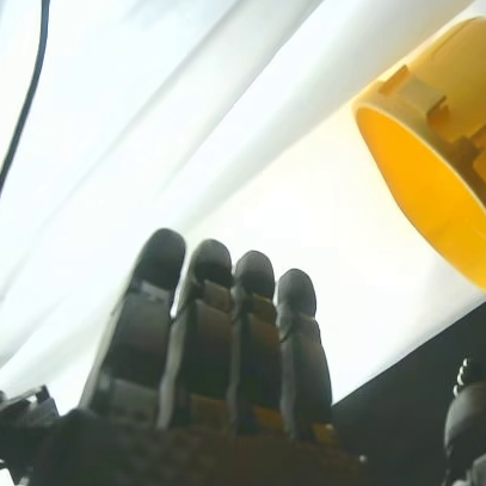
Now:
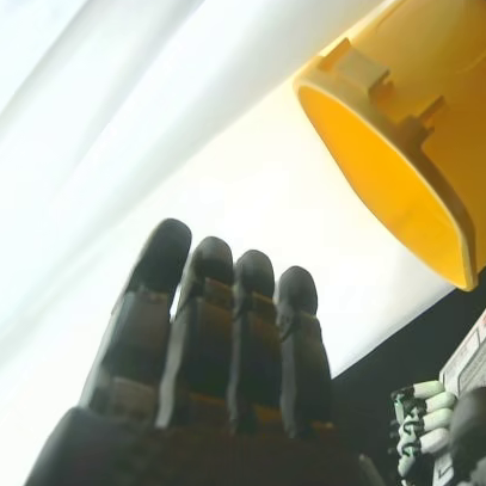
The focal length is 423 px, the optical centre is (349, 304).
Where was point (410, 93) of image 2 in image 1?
[463, 116]
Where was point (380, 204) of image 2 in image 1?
[421, 216]
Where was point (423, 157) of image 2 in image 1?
[473, 173]
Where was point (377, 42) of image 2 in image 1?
[434, 69]
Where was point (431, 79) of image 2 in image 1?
[483, 104]
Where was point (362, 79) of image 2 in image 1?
[421, 103]
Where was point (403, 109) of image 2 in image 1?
[457, 130]
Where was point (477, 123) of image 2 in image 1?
out of view
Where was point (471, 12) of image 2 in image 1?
out of view
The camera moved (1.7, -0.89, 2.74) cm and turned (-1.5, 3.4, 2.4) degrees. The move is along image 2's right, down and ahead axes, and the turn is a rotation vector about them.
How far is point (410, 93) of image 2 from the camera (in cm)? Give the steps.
In image 1: (463, 116)
Lens distortion: too large to triangulate
Depth ~ 22.4 cm
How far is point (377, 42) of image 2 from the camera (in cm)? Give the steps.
In image 1: (434, 69)
Lens distortion: too large to triangulate
Depth ~ 24.2 cm
